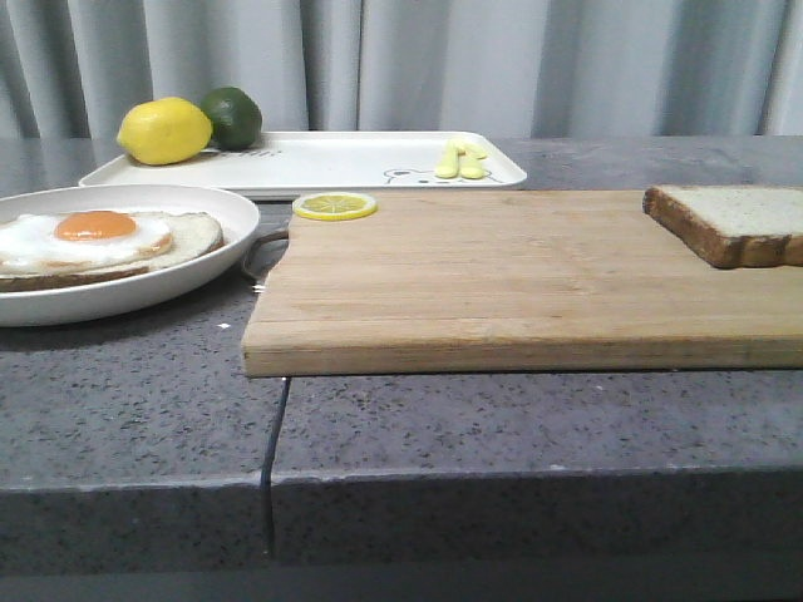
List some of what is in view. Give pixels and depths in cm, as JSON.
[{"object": "green lime", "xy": [235, 114], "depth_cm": 65.6}, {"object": "grey curtain", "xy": [70, 69], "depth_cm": 85.2}]
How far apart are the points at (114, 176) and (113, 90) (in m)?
0.28
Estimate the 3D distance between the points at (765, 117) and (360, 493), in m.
0.84
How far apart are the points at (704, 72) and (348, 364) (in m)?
0.81
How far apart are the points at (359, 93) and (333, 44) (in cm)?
6.4
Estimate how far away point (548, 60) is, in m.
0.80
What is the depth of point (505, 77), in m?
0.79
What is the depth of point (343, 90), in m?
0.77
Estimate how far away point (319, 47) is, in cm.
78.2
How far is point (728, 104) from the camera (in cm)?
80.1
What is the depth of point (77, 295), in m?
0.27
